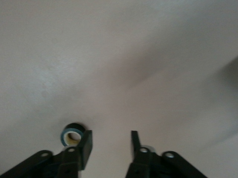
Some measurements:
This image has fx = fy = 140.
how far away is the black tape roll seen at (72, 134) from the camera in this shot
306 millimeters
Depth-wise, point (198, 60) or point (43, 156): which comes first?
point (43, 156)
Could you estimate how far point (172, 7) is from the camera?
239 millimeters
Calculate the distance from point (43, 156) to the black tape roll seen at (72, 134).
211 millimeters
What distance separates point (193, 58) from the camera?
267 millimeters
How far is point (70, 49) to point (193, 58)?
226 millimeters
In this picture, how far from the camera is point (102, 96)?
283 millimeters
